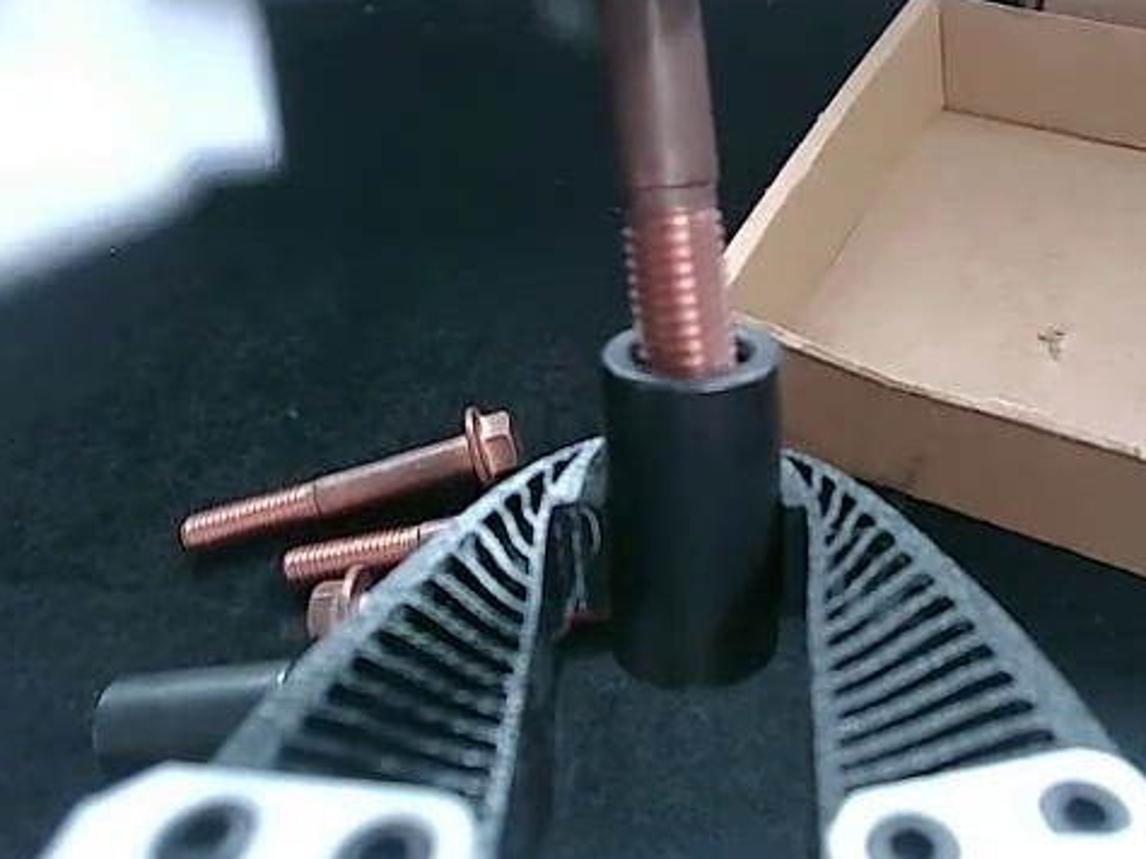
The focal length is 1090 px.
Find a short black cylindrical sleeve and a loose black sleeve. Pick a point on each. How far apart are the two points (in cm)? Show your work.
Short black cylindrical sleeve: at (691, 510), depth ≈ 11.0 cm
Loose black sleeve: at (189, 713), depth ≈ 21.0 cm
Difference across the image ≈ 11.4 cm
Depth difference = 21.0 - 11.0 = 10.0 cm
Distance = sqrt(difference across the image^2 + depth difference^2) = sqrt(11.4^2 + 10.0^2) = 15.2 cm
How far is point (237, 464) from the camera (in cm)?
27.3
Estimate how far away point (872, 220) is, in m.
0.32
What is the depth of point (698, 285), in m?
0.10
